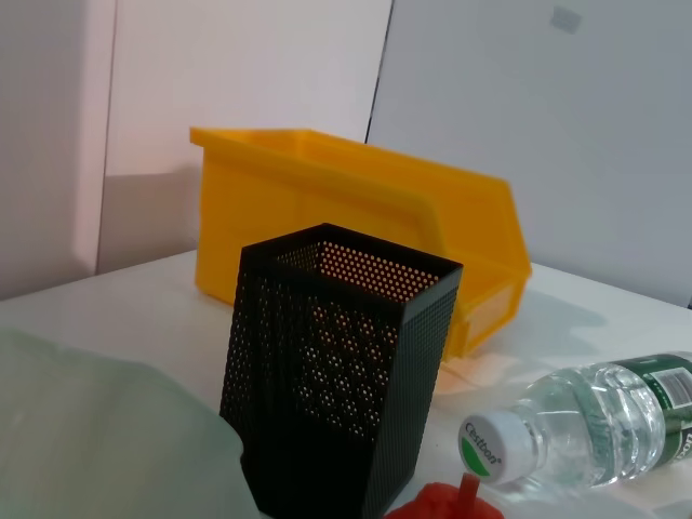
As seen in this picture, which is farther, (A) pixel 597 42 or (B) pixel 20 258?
(A) pixel 597 42

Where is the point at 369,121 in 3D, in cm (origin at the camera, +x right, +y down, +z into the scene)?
(3.8, -17.5, 81.9)

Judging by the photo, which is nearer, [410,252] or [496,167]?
[410,252]

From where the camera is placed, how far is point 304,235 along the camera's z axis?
0.995 ft

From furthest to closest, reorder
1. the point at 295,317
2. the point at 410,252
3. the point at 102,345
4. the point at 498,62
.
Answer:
the point at 498,62 → the point at 102,345 → the point at 410,252 → the point at 295,317

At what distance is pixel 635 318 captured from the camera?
625 millimetres

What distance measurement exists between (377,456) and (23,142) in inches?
12.55

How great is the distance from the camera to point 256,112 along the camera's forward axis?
62.4cm

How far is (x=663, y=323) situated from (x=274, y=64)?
1.445 ft

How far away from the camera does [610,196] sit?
722mm

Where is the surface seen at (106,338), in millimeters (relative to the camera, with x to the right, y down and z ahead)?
(-141, 47, 404)

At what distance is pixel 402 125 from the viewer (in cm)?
80.3

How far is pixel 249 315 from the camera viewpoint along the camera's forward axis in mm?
265

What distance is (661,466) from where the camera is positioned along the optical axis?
0.35 m

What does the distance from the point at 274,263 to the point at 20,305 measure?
0.816 feet

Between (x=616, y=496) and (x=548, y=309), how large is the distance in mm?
282

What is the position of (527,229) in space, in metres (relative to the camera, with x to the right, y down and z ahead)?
(0.218, -0.038, 0.766)

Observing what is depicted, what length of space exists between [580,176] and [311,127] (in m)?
0.30

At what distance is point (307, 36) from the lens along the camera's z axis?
0.66 meters

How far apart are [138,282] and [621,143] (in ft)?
1.70

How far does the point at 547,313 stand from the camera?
1.952 ft

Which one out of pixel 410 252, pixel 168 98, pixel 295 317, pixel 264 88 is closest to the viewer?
pixel 295 317

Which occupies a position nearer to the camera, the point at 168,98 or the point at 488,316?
the point at 488,316
